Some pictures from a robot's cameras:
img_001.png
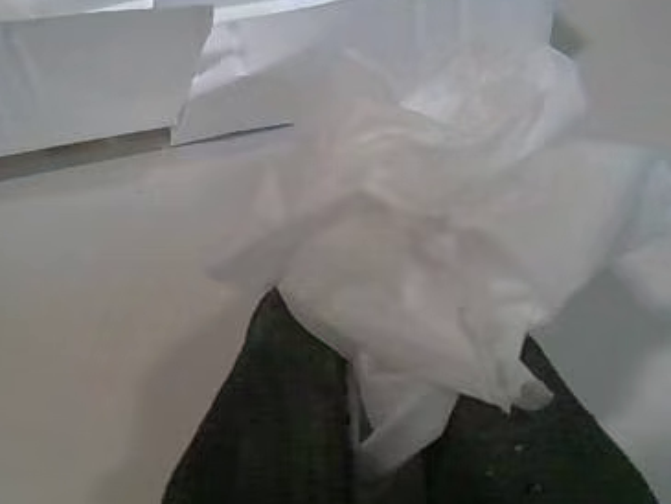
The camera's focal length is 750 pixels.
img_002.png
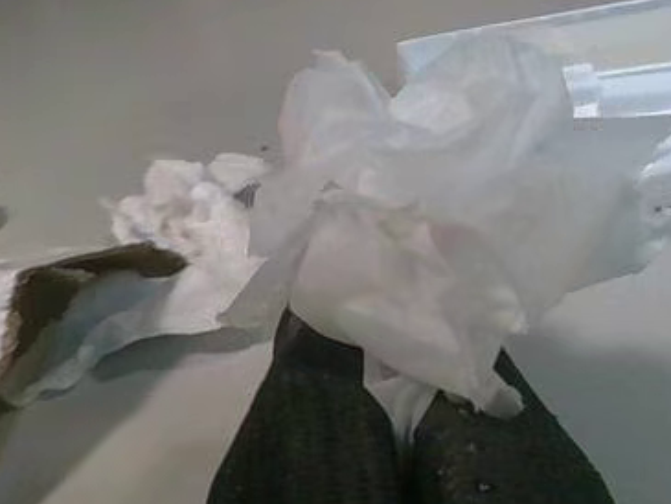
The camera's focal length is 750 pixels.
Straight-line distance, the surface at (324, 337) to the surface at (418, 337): 0.010 metres.
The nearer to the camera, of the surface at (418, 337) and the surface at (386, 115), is the surface at (418, 337).
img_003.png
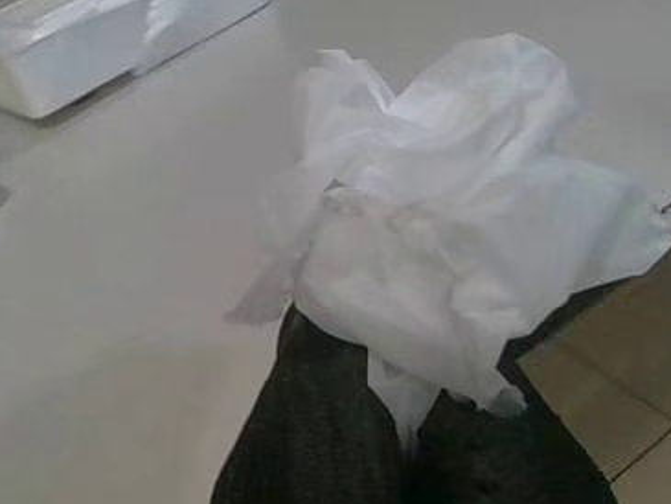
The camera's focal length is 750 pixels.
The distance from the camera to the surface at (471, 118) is 0.091 metres.
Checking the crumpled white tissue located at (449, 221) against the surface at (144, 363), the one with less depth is the crumpled white tissue located at (449, 221).
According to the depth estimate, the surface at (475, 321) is 0.070 metres from the camera.
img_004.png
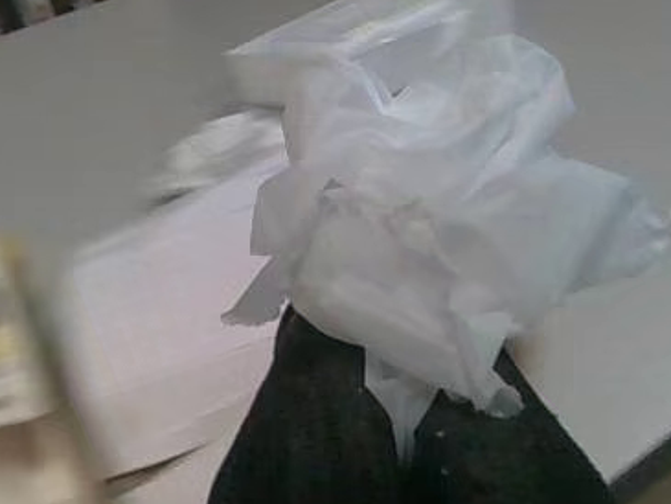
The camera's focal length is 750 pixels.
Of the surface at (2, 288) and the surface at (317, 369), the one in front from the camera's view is the surface at (317, 369).
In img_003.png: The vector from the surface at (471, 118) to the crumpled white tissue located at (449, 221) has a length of 0.022 metres.
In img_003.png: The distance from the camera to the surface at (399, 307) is 0.072 metres.
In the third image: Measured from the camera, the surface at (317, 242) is 0.080 metres away.
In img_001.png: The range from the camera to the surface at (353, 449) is 0.068 metres.
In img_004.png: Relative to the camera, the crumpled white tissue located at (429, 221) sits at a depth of 0.075 metres.
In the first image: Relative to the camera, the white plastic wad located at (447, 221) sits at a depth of 0.084 metres.
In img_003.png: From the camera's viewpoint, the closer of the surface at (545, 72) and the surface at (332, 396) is the surface at (332, 396).
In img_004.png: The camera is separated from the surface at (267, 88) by 0.433 metres.
